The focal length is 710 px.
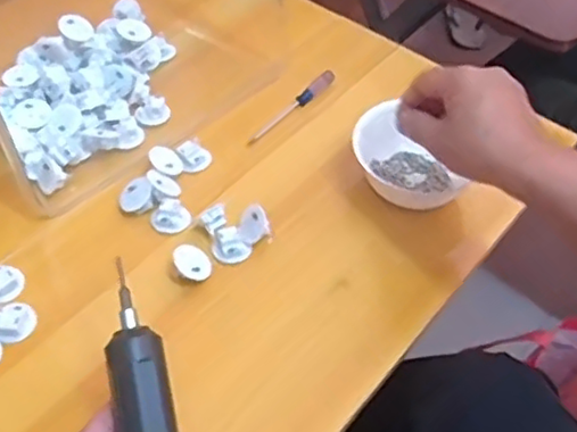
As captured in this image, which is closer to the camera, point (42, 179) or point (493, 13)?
point (42, 179)

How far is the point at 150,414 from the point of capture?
1.362 feet

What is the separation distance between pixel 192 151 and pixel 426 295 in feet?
0.806

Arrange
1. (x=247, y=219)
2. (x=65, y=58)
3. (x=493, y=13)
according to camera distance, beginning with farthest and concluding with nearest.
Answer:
(x=493, y=13) → (x=65, y=58) → (x=247, y=219)

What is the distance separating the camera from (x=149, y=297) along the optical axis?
61.6 centimetres

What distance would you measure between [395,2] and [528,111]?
549 millimetres

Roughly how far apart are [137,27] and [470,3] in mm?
364

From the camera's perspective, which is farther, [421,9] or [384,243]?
[421,9]

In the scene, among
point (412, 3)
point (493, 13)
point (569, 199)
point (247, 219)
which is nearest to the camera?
point (569, 199)

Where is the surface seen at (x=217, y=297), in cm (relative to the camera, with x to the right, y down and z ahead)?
(-6.3, 7.3, 63.5)

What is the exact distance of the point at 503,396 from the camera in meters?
0.470

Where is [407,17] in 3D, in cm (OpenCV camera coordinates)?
(16.9, -28.0, 100.1)

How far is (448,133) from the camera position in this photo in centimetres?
50.7

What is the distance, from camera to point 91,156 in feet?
2.115

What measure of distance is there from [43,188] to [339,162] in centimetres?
26.3

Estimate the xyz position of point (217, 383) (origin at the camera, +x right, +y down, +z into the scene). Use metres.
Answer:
(-0.062, 0.148, 0.625)

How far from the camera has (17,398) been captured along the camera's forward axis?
497 mm

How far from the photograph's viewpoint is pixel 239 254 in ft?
1.926

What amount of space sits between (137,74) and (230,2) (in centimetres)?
17.4

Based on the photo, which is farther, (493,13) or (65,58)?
(493,13)

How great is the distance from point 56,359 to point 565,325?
2.137 feet

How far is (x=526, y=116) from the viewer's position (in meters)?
0.494

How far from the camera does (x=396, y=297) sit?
628mm
